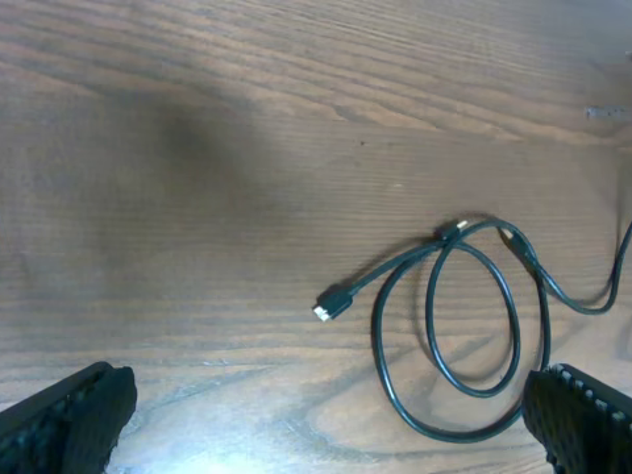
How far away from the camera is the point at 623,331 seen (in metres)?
0.403

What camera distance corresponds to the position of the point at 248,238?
29.1cm

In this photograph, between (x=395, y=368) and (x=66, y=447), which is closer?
(x=66, y=447)

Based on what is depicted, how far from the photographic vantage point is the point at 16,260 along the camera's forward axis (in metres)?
0.241

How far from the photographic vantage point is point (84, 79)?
0.276 m

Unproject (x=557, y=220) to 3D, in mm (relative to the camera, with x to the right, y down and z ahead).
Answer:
(234, -16, 403)

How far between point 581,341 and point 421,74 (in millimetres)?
284

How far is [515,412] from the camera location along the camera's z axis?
33.5cm

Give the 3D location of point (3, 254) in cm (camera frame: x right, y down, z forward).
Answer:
(-17.1, 1.0, 24.0)

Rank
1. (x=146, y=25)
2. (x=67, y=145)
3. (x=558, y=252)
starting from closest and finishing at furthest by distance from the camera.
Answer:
(x=67, y=145) → (x=146, y=25) → (x=558, y=252)

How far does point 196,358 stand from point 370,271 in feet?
0.443

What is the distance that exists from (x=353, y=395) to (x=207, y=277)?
0.418 feet

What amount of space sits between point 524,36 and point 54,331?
1.645ft

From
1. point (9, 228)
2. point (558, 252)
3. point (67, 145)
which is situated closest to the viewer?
point (9, 228)

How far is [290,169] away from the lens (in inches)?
12.33

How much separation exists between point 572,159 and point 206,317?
1.293 ft

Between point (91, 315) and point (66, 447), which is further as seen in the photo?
point (91, 315)

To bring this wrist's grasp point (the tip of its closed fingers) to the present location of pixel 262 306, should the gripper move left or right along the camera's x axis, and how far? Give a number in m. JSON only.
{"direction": "left", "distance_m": 0.038}

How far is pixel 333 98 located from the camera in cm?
34.2

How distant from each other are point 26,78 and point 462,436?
1.243 ft

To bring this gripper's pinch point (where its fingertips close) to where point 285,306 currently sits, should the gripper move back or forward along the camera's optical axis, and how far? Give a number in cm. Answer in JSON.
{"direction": "forward", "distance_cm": 19.4}

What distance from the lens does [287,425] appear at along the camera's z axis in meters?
0.273

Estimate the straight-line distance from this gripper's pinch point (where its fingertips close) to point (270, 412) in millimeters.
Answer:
194

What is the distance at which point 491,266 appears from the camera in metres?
0.354

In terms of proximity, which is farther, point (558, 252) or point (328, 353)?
point (558, 252)

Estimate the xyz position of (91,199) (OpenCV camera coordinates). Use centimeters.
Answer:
(-13.5, -2.3, 26.2)

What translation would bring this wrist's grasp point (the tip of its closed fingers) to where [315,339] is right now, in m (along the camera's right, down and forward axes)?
(-0.003, 0.036, 0.197)
